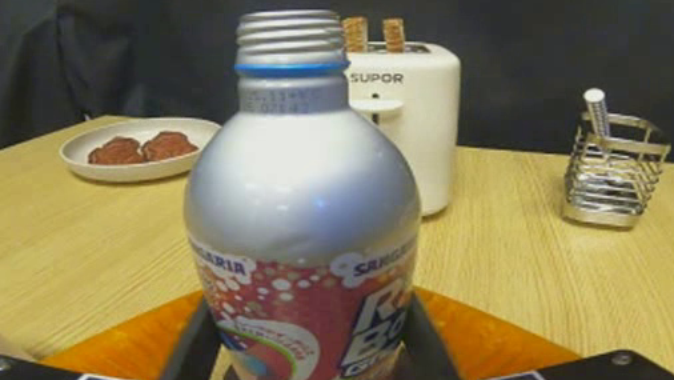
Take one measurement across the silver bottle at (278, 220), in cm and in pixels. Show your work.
Physical size ~ 6.0 cm
Edge pixels: (185, 220), (418, 220)
Size in the image = 418 - 185 = 233 px
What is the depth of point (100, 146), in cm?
57.4
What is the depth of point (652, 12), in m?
0.445
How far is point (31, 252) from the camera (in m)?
0.332
